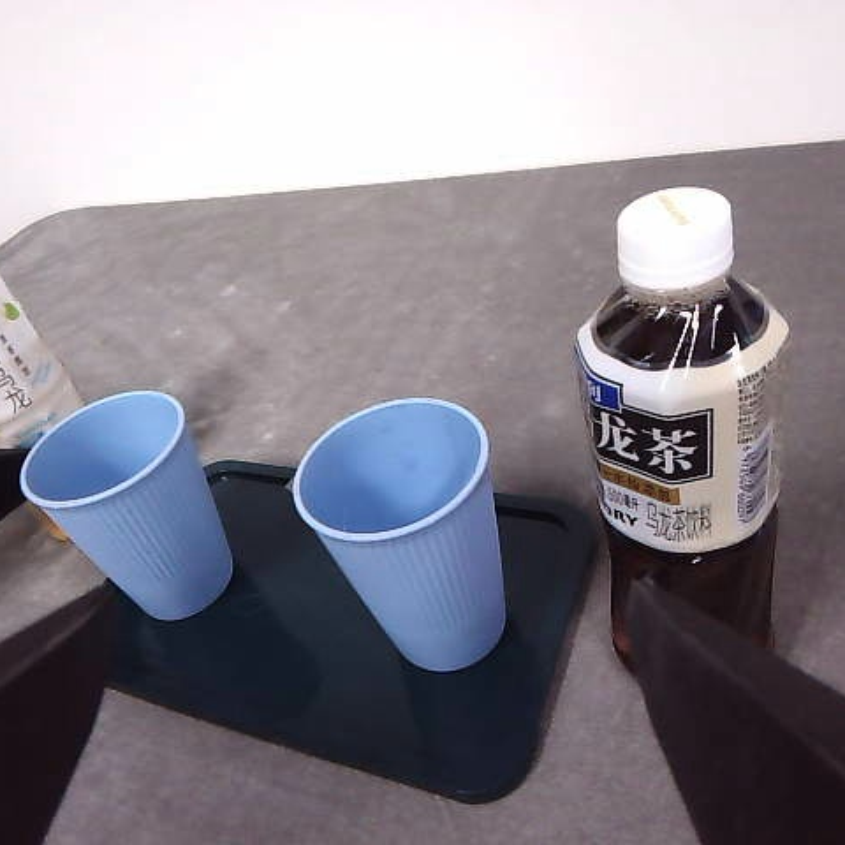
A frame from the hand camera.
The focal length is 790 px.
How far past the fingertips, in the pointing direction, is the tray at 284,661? 218 millimeters
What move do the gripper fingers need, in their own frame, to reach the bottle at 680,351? Right: 86 millimeters, then up: 9 millimeters, then forward: 112 millimeters
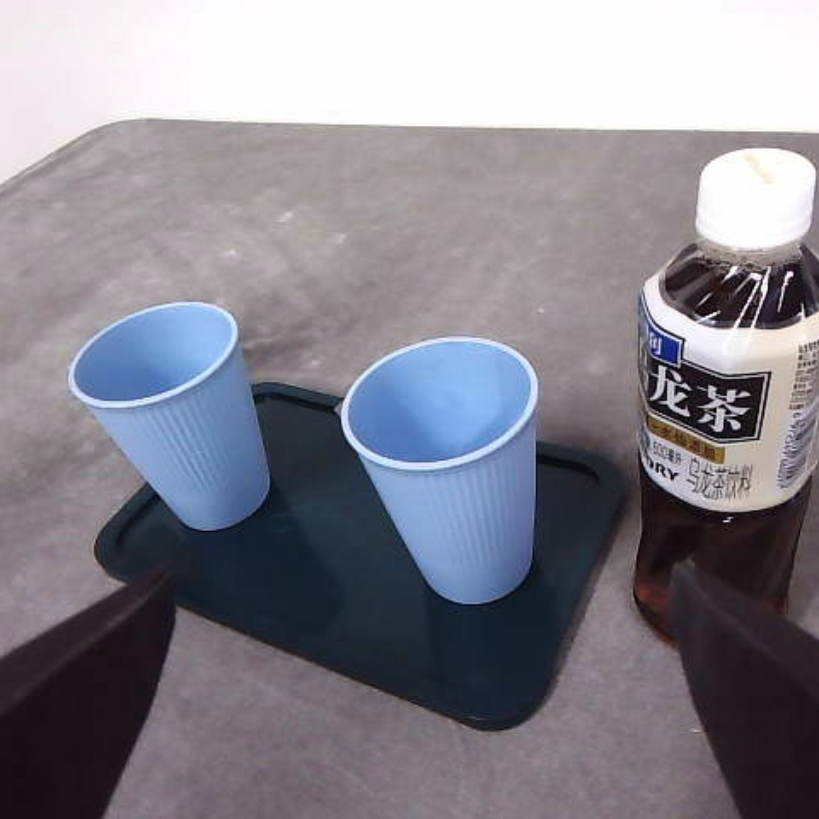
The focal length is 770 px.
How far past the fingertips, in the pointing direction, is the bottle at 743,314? 110 millimeters
